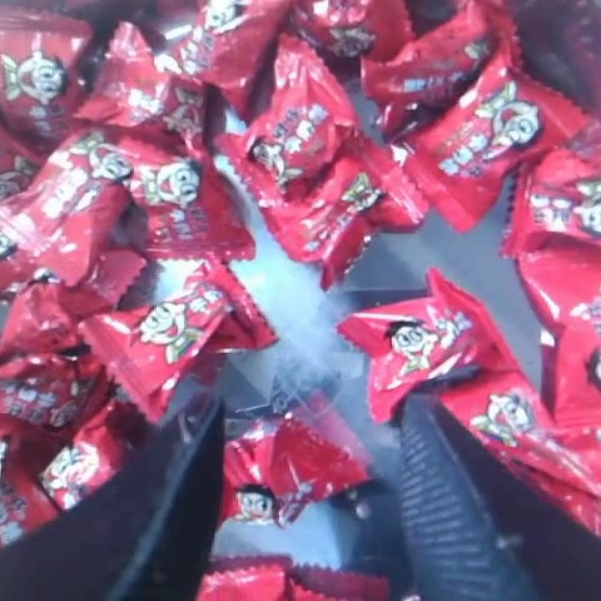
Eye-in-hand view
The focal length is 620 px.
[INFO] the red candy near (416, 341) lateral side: Right.
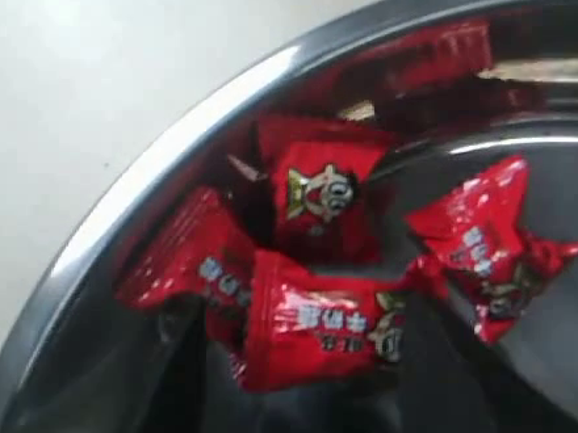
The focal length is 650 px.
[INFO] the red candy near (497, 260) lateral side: Right.
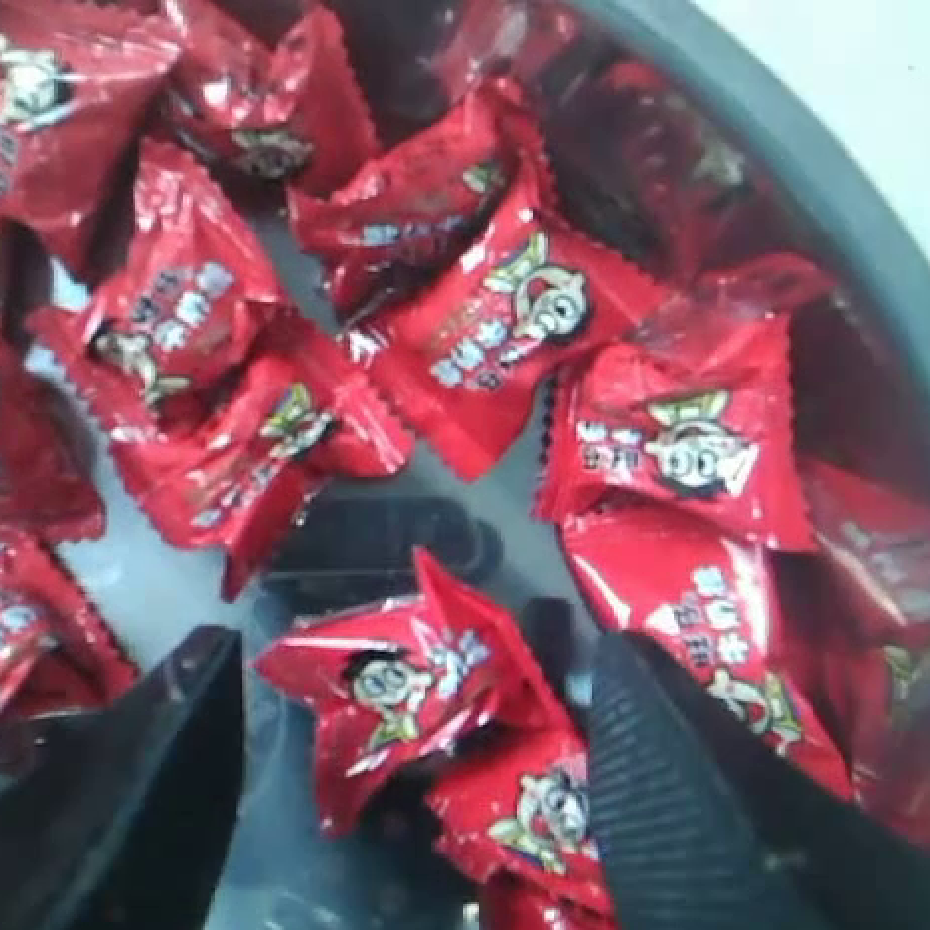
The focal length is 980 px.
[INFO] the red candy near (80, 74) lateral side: Left.
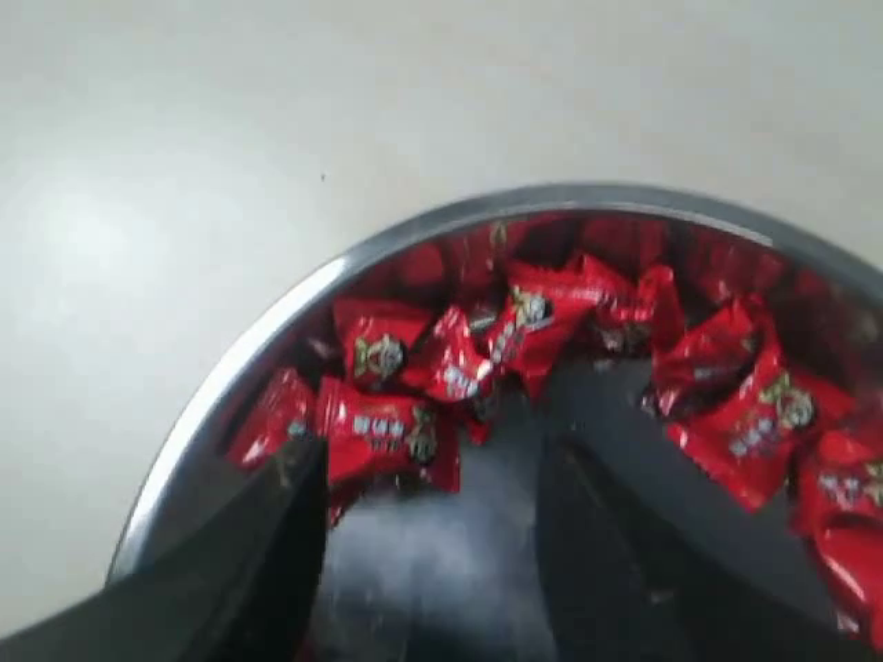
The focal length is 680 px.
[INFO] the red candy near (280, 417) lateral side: Left.
